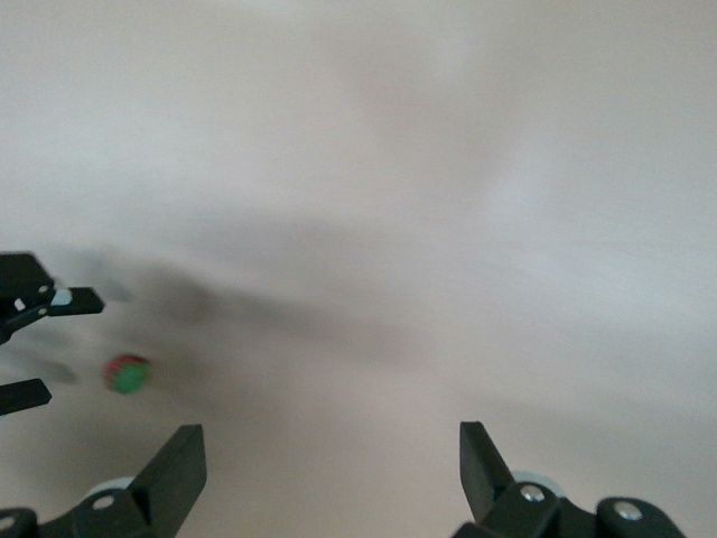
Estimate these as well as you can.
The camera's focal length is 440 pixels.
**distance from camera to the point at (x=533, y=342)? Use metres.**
0.33 metres or so.

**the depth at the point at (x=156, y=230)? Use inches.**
14 inches or so.

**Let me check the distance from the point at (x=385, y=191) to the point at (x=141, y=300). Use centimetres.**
Roughly 22 centimetres.

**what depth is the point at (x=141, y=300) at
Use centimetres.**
Roughly 36 centimetres.

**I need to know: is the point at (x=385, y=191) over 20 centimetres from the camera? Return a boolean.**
True

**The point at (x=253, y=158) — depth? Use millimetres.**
342 millimetres, roughly.

